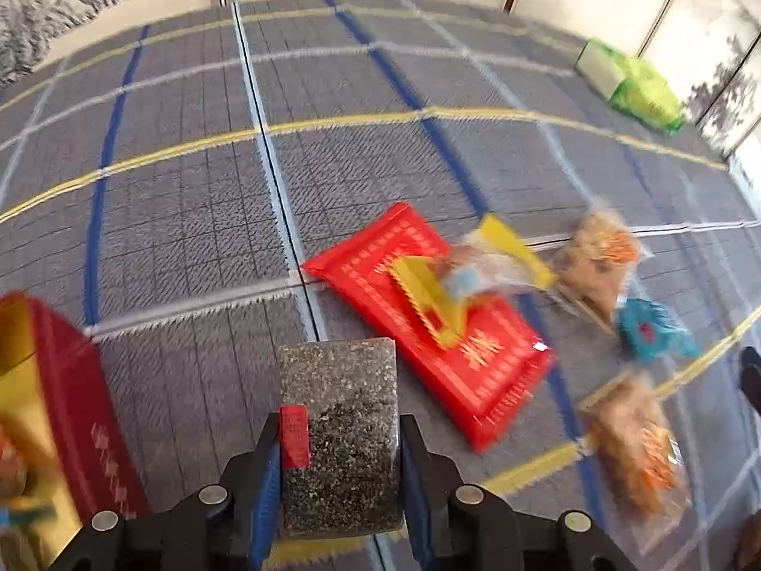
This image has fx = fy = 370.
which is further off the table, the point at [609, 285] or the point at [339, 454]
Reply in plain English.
It's the point at [339, 454].

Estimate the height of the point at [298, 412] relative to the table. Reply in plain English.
Its height is 3.9cm.

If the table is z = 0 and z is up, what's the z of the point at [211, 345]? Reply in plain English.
It's 0.0cm up.

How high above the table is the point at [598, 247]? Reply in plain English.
It's 1.9cm up.

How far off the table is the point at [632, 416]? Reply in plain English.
It's 1.6cm up.

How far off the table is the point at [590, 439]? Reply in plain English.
It's 0.0cm up.

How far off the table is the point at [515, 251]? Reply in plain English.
It's 3.1cm up.

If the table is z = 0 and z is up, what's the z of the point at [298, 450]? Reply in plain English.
It's 3.7cm up.

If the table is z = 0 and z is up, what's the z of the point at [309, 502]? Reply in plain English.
Its height is 3.5cm.

